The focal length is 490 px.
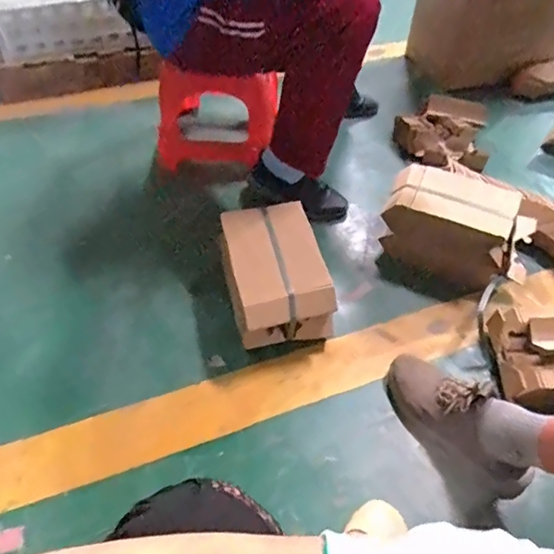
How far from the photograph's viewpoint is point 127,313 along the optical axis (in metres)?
0.94

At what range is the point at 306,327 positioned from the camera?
2.852 feet

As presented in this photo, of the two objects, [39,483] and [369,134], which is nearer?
[39,483]

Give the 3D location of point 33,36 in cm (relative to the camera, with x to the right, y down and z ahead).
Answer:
(-70.3, -69.4, 142.2)

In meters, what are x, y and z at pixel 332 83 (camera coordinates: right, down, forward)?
(0.112, -0.390, 0.992)

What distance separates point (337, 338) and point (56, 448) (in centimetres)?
50.2

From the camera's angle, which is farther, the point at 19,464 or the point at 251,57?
the point at 251,57

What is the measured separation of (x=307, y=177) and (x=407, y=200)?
241mm

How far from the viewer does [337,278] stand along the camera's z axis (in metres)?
1.05

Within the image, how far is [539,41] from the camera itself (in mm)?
1608

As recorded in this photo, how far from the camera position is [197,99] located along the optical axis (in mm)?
1312

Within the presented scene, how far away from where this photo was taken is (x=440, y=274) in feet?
3.37

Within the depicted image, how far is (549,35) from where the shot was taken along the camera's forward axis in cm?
159.0

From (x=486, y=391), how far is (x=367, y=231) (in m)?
0.50

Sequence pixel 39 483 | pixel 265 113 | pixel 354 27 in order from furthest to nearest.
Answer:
pixel 265 113 → pixel 354 27 → pixel 39 483

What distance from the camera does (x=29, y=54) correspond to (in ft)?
4.90

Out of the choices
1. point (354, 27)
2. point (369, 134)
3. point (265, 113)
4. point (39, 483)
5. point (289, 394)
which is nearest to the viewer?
point (39, 483)

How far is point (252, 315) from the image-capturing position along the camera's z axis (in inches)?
31.05

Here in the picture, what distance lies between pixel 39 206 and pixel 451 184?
115.0 centimetres

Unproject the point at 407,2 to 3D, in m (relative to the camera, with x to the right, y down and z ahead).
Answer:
(0.505, -1.057, 1.902)

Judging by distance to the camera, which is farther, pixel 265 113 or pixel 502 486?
pixel 265 113

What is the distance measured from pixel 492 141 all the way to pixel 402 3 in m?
0.87

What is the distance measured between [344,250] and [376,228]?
0.09 meters
